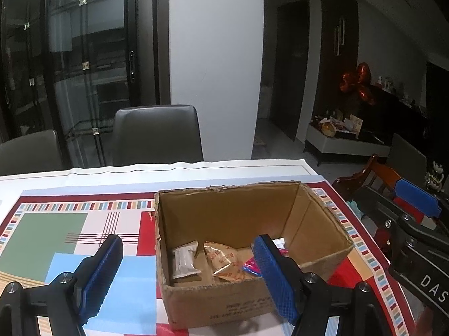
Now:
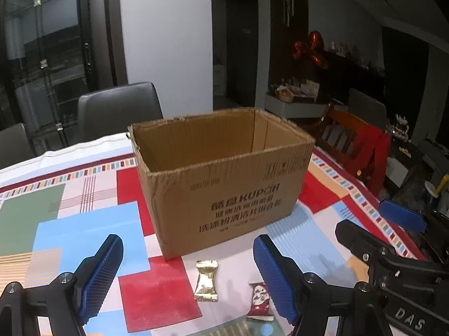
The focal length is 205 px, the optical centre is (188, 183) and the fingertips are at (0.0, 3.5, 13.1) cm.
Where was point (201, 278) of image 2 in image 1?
out of view
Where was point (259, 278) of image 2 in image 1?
out of view
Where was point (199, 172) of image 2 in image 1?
[218, 290]
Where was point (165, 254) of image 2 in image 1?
[173, 328]
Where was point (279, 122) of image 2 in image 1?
[322, 208]
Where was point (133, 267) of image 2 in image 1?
[140, 328]
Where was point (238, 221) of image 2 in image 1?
[252, 311]
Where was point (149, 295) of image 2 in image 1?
out of view
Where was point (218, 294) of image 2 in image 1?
out of view
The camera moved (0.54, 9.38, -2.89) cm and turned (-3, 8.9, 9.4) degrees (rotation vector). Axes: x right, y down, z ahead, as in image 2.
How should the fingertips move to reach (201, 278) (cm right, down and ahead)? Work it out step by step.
Same point in image 1: out of view, so can't triangulate
Depth ≈ 25.5 cm
Right of the camera ≈ 1.8 cm
Down from the camera ≈ 12.9 cm
From the fingertips = (right, down, depth) - fingertips = (1.8, 12.9, 25.5) - (0.0, 3.5, 13.1) = (1.8, 9.4, 12.4) cm
Between the fingers? no
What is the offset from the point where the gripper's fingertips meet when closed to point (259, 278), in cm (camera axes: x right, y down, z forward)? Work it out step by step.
Same point in image 1: out of view, so can't triangulate
Depth ≈ 25.0 cm
Right of the camera ≈ 9.9 cm
Down from the camera ≈ 13.3 cm
From the fingertips = (right, down, depth) - fingertips = (9.9, 13.3, 25.0) - (0.0, 3.5, 13.1) = (9.9, 9.8, 11.9) cm
Between the fingers? no
